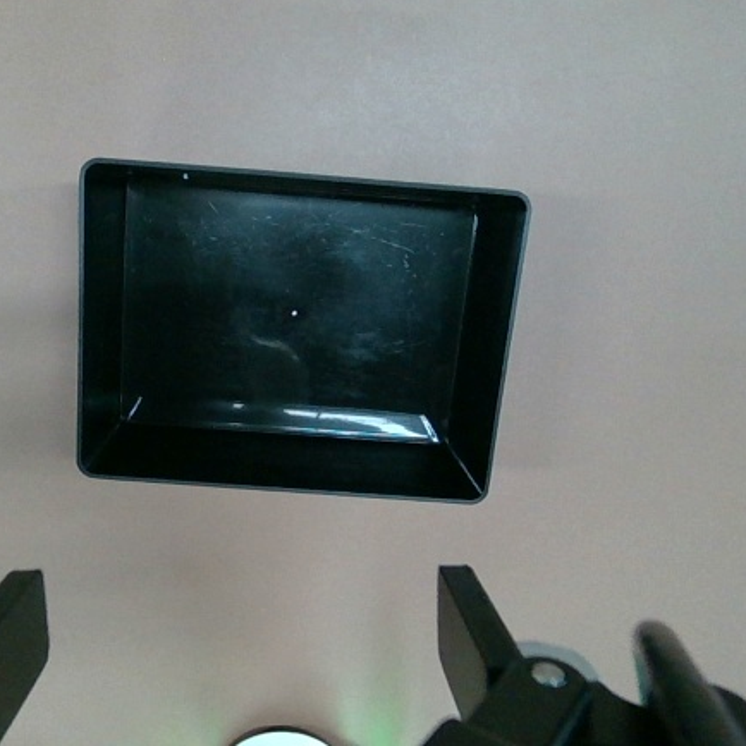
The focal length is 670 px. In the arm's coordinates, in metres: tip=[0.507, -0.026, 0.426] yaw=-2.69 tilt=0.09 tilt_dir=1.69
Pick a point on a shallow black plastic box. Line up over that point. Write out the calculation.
Shallow black plastic box: pixel (291, 332)
Where the gripper would land: (283, 305)
Gap right in the picture ≈ 0.007 m
Gap up in the picture ≈ -0.025 m
Picture right, in the arm's axes = (cos(yaw), sin(yaw)) = (cos(-2.69), sin(-2.69)) = (-0.900, -0.436)
Picture up, in the arm's axes = (-sin(yaw), cos(yaw)) = (0.436, -0.900)
Move = gap right × picture right + gap up × picture up = 0.007 × (-0.900, -0.436) + (-0.025) × (0.436, -0.900) = (-0.017, 0.019) m
Goal = tip + move = (0.507, -0.026) + (-0.017, 0.019) = (0.490, -0.007) m
Length of the move = √((-0.017)² + 0.019²) = 0.025 m
Lined up to begin with (within 0.02 m)? 0.025 ≥ 0.02, so no
